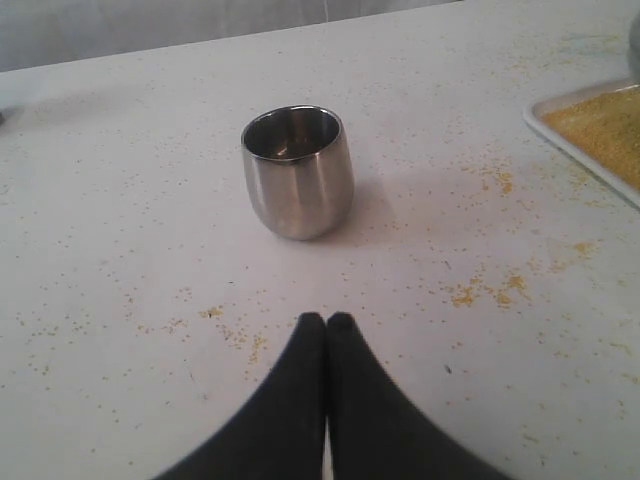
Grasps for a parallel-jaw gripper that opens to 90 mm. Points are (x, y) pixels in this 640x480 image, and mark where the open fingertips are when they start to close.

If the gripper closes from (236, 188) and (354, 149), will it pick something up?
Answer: Yes

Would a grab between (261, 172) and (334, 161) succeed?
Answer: No

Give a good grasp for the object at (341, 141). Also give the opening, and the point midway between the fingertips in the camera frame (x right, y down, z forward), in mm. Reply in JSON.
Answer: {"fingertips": [[233, 178], [361, 156]], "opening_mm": 90, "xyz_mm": [-14, -35, 340]}

